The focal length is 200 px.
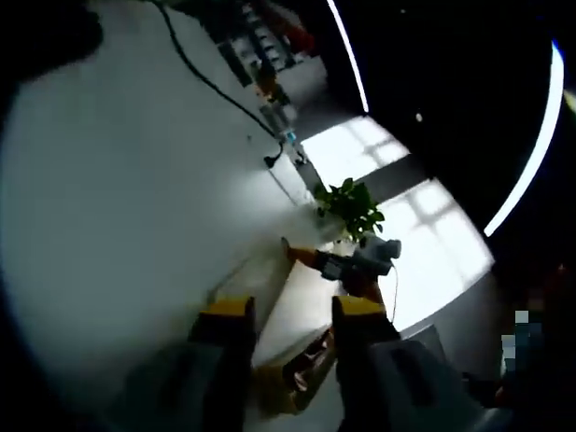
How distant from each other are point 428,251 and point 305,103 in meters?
4.682

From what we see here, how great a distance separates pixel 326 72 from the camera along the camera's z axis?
4.162 metres

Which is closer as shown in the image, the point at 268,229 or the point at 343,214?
the point at 268,229

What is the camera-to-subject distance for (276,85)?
2539mm

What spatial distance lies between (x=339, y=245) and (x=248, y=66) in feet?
9.088

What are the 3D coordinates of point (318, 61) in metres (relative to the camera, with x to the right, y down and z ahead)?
(0.761, -4.029, 3.872)

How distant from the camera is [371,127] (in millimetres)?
3717

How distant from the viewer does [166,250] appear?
0.135m

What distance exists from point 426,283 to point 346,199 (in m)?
1.922

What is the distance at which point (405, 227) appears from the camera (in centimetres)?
246.3

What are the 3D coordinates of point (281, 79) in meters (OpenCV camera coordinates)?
(-0.198, -3.435, 4.078)

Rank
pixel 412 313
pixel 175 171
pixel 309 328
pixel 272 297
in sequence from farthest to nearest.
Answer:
pixel 412 313 → pixel 309 328 → pixel 272 297 → pixel 175 171

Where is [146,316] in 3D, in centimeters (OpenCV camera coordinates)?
(-9.2, 6.5, 8.8)

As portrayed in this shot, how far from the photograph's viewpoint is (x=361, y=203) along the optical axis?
3.448 ft

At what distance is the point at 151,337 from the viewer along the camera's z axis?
83 millimetres

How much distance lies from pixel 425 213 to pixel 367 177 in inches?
46.73

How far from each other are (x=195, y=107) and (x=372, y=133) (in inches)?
163.12

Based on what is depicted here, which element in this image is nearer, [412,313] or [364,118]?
[412,313]

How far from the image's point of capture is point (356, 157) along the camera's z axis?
3.488 metres

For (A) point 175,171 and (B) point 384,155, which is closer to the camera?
(A) point 175,171

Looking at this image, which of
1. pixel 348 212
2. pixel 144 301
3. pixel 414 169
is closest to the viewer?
pixel 144 301

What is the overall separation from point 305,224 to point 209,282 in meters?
0.656

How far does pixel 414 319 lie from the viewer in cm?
179.4
